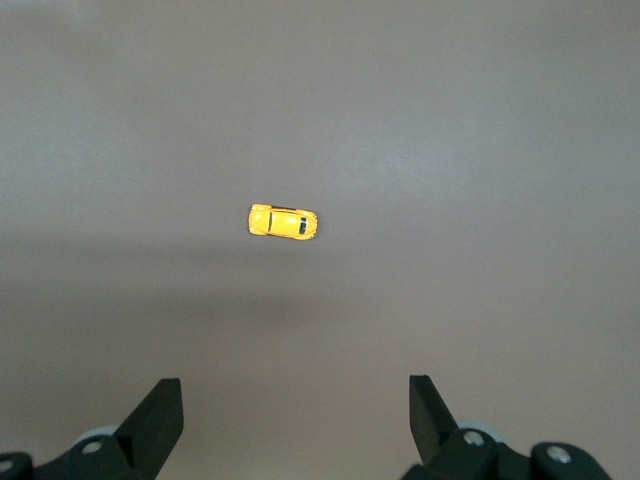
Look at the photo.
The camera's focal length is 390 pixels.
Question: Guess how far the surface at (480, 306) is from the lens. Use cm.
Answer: Around 62.0 centimetres

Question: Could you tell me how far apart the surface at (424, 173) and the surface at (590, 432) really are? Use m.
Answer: Around 0.513 metres

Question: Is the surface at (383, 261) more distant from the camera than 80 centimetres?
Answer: Nope

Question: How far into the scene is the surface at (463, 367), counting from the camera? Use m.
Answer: Around 0.632 metres

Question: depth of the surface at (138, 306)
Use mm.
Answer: Around 642 millimetres

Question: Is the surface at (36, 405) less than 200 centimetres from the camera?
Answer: Yep

